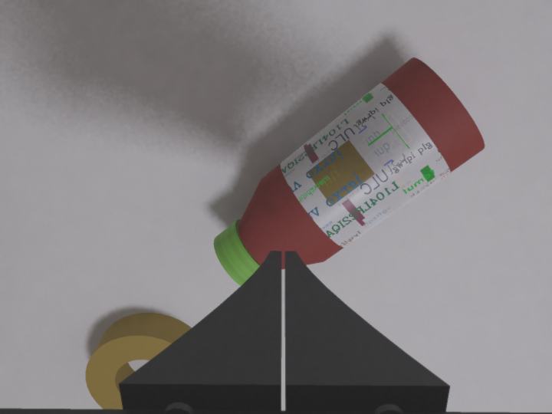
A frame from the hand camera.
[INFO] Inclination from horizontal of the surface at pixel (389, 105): 52 degrees
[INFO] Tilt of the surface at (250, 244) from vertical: 53 degrees
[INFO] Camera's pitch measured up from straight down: 23 degrees
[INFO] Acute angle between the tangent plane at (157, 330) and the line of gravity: 0 degrees
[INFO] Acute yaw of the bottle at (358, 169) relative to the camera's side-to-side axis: 40 degrees
